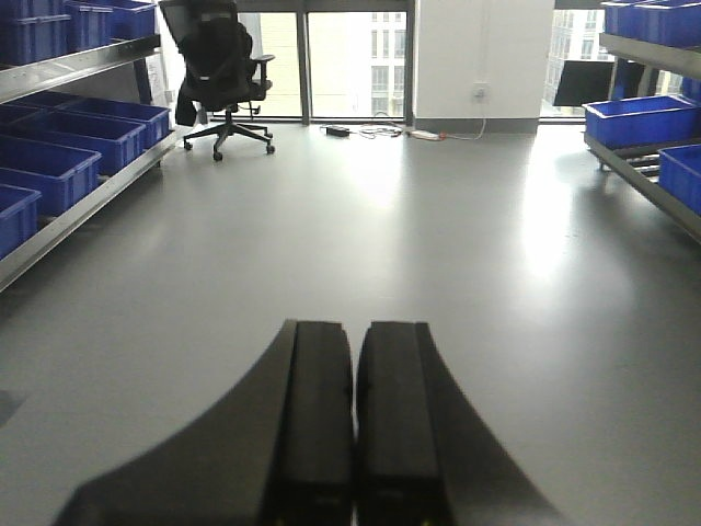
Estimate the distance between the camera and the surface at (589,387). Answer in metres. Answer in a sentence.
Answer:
I'd estimate 1.59 m.
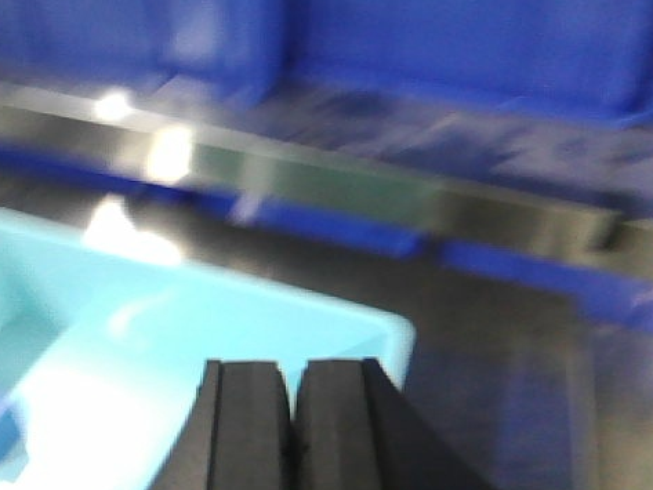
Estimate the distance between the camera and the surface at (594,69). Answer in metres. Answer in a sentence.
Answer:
I'd estimate 0.62 m.
